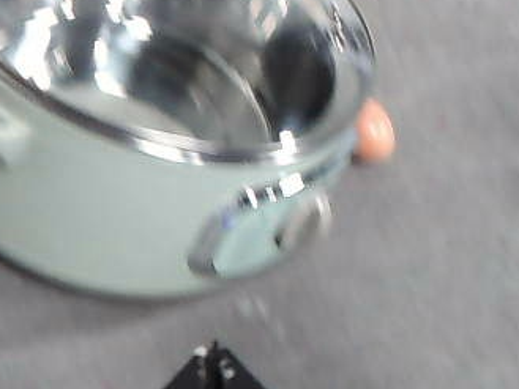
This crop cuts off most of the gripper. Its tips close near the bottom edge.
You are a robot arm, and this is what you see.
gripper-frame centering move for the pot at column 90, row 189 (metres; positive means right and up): [-0.056, -0.025]
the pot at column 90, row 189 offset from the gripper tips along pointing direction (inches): 7.7
